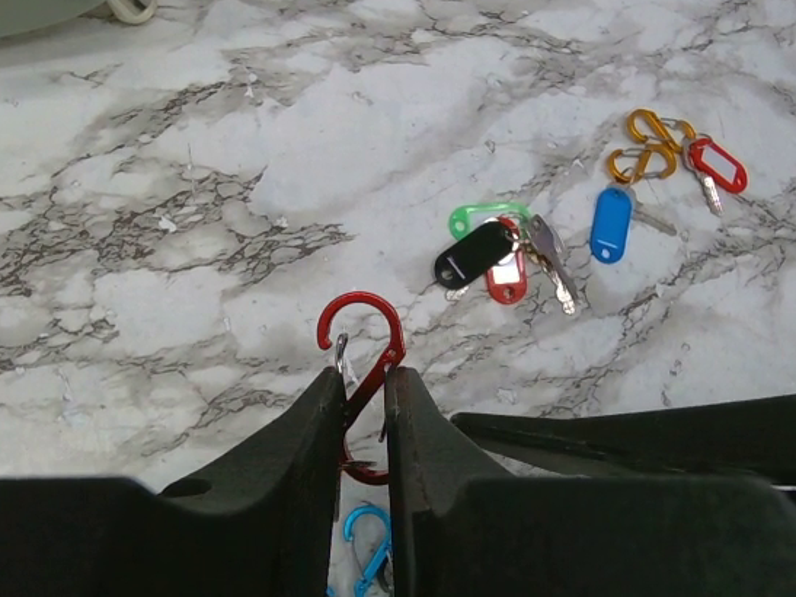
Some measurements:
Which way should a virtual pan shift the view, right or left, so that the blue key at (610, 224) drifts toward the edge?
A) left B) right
A
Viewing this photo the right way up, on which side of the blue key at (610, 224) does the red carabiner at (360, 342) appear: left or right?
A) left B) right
A
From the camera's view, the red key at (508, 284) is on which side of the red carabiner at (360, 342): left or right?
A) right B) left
A
